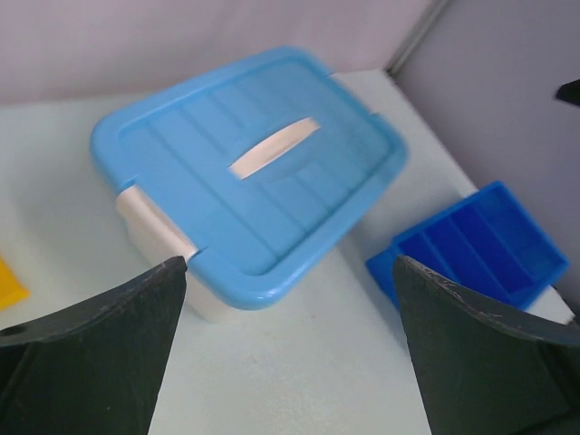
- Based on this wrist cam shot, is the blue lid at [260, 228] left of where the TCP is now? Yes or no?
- Yes
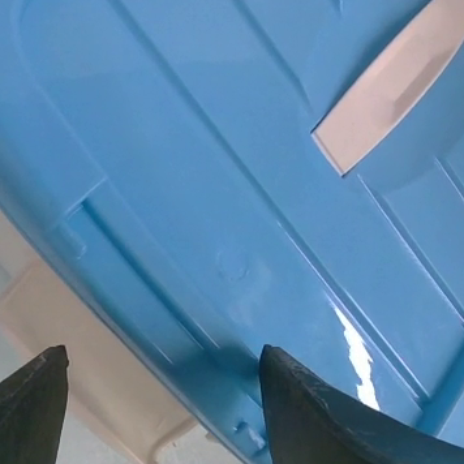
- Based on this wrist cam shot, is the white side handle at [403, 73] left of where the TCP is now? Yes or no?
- No
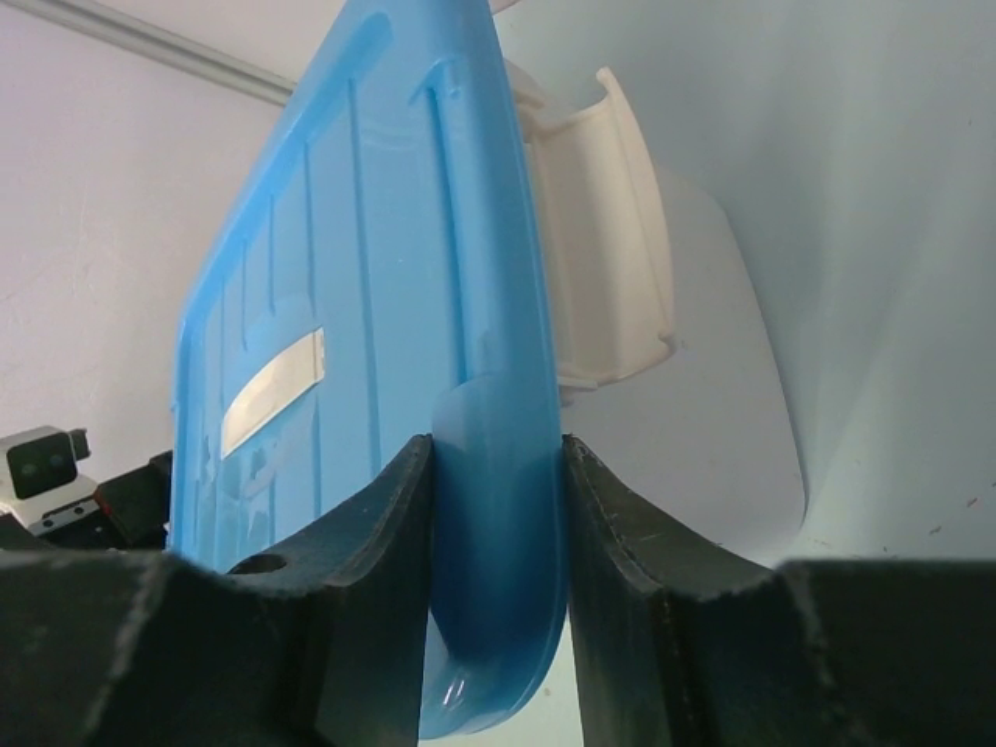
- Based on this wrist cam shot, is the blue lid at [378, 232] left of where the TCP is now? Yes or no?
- Yes
